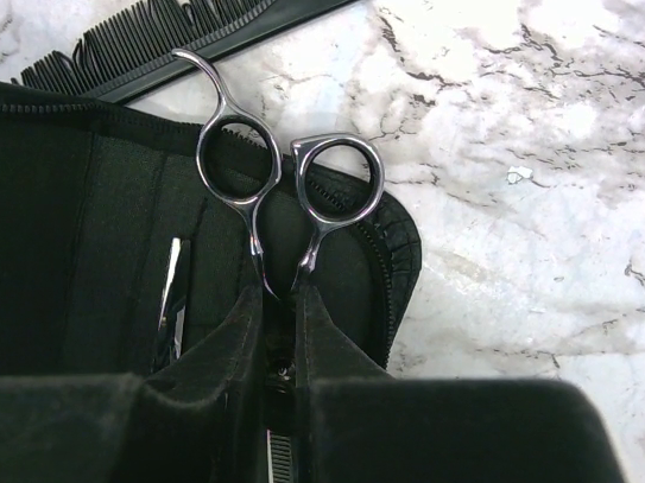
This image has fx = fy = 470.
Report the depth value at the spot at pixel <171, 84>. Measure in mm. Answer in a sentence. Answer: The depth is 136 millimetres.
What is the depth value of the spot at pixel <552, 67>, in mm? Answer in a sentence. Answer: Its depth is about 135 millimetres.
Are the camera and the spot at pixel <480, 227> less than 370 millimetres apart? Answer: Yes
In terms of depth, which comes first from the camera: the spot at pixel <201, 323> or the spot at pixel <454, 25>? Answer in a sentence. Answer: That's the spot at pixel <454, 25>.
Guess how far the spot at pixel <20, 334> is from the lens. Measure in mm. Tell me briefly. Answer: Depth: 151 millimetres.
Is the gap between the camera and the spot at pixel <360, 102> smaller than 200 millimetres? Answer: Yes
